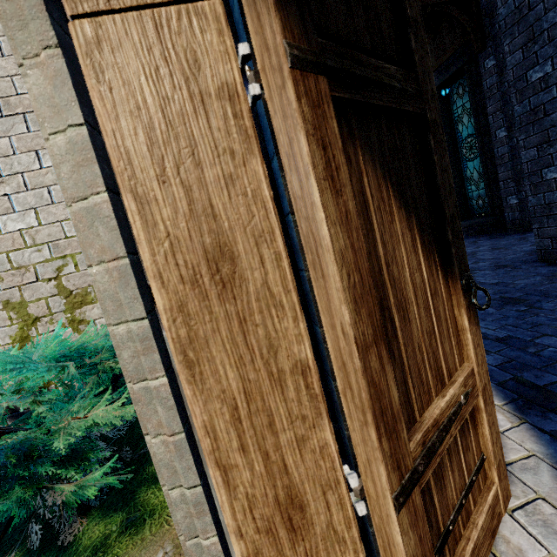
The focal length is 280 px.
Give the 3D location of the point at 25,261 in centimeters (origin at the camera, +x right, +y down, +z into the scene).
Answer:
(-273, -18, 301)

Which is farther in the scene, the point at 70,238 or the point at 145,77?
the point at 70,238

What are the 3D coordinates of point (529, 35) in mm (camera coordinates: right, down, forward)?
(3715, -3600, 4121)

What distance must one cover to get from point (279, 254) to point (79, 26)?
2.27 feet

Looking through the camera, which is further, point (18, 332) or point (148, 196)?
point (18, 332)

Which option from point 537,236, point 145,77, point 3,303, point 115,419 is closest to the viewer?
point 145,77

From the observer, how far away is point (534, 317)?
2961 millimetres

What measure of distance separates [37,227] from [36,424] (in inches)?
78.5

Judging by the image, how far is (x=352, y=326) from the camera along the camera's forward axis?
2.28ft

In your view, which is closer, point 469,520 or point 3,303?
point 469,520

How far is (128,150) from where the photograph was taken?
67 centimetres

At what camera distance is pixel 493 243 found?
7.73 metres

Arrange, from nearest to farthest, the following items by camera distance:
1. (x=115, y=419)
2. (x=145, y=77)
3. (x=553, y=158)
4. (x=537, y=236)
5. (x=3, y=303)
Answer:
(x=145, y=77) → (x=115, y=419) → (x=3, y=303) → (x=553, y=158) → (x=537, y=236)

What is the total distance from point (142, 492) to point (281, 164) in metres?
2.43

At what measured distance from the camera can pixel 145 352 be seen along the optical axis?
81 cm

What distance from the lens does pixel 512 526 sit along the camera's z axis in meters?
1.20

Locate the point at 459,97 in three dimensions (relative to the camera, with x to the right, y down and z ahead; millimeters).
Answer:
(6205, -6205, 9523)

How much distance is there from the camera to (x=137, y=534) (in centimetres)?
167

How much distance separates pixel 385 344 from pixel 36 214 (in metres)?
3.75

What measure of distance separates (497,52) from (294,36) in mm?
10764

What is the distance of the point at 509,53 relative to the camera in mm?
4434

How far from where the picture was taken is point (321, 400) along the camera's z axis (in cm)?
79

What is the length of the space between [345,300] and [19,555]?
2.82 meters
